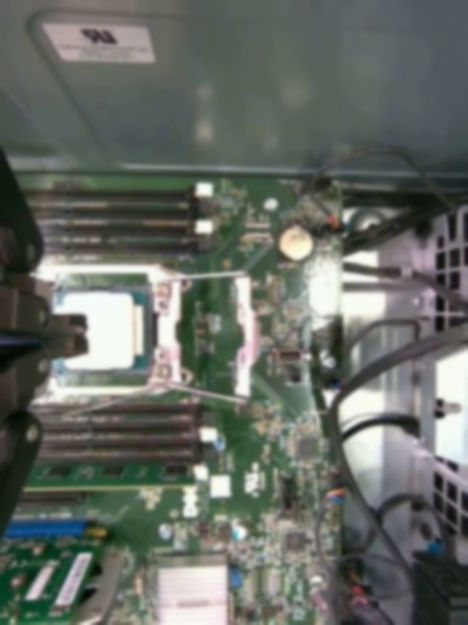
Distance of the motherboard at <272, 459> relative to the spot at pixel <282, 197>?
approximately 16.0 cm

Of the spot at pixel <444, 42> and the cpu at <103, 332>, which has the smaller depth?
the spot at pixel <444, 42>

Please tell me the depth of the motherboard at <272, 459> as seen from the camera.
approximately 23.6 cm

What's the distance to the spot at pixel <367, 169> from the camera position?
approximately 22.6 cm

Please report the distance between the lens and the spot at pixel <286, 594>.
approximately 23.8 cm

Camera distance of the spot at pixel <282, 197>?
approximately 23.5 cm

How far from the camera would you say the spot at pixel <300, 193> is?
approximately 23.6 cm

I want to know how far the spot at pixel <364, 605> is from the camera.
approximately 23.1 cm

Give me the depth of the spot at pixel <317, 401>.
approximately 23.8 cm

